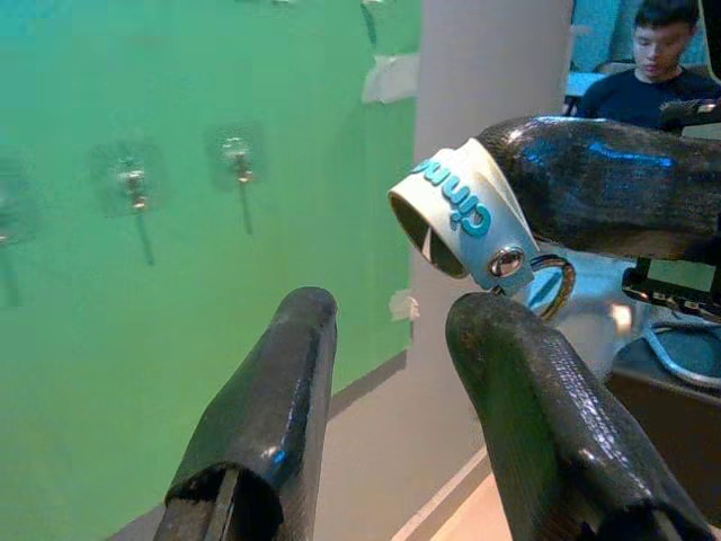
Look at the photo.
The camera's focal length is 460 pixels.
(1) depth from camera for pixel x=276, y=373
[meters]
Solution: Pixel x=276, y=373 sits about 0.067m away.
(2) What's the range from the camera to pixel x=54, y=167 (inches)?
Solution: 12.7in, roughly.
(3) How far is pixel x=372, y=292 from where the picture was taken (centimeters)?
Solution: It's roughly 61.9cm from the lens.
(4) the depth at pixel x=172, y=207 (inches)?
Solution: Close to 15.3in.
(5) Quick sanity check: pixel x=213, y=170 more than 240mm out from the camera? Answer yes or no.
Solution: Yes.
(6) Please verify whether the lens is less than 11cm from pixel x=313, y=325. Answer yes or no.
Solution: Yes.
